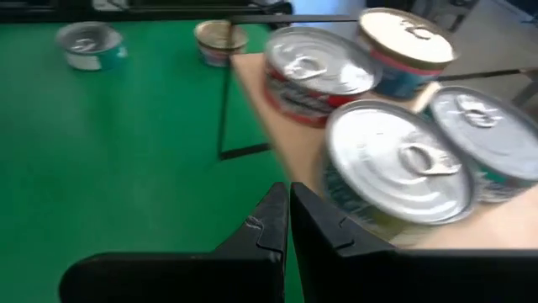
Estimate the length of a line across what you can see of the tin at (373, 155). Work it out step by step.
Real span ≈ 7.8 cm
Endpoints: (329, 120), (454, 221)
Span in pixels = sqrt((454 - 329)^2 + (221 - 120)^2) = 161 px
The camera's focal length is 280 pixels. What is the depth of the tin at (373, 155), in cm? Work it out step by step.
Distance = focal length * real span / span in pixels = 280 * 7.8 / 161 = 13.6 cm
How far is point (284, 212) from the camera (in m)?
0.078
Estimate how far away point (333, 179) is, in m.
0.144
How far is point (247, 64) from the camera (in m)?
0.233
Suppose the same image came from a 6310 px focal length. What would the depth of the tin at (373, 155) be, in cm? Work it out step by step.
Distance = focal length * real span / span in pixels = 6310 * 7.8 / 161 = 305.7 cm
